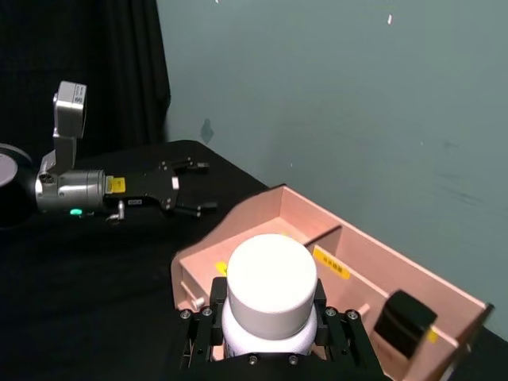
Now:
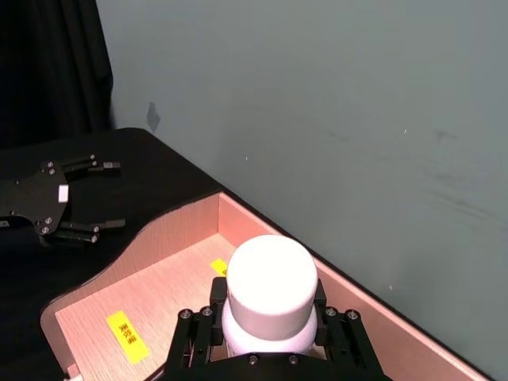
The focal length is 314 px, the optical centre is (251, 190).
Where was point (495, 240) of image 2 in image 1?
[489, 222]
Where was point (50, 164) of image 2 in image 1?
[163, 163]
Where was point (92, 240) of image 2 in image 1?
[197, 215]
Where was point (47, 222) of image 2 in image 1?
[168, 201]
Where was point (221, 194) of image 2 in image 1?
[285, 187]
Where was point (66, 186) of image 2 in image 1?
[176, 178]
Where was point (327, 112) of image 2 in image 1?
[361, 128]
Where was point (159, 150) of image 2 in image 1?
[213, 158]
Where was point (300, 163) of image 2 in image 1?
[338, 168]
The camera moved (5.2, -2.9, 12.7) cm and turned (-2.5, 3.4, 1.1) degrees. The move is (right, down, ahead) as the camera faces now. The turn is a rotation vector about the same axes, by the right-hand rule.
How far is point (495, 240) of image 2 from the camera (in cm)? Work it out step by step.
Same point in image 1: (489, 222)
Lens distortion: small
Corrected for the turn = (489, 222) rotated by (2.5, -3.4, -1.1) degrees = (461, 203)
Shift in y = 203 - 240 = -37 px
Pixels from centre = 203 - 190 = 13 px
Depth = (focal length * move down - pixels from centre * move ahead) / shift = (314 * (-2.9) - 13 * 12.7) / (-37) = (-910.6 - 165.1) / (-37) = -1075.7 / (-37) = 29.1 cm
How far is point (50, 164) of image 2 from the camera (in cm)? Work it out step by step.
Same point in image 1: (163, 163)
Lens distortion: small
Corrected for the turn = (163, 163) rotated by (2.5, -3.4, -1.1) degrees = (141, 150)
Shift in x = 141 - 50 = 91 px
Pixels from centre = 141 - 251 = -110 px
Depth = (focal length * move right - pixels from centre * move ahead) / shift = (314 * 5.2 - (-110) * 12.7) / 91 = (1632.8 - (-1397)) / 91 = 3029.8 / 91 = 33.3 cm
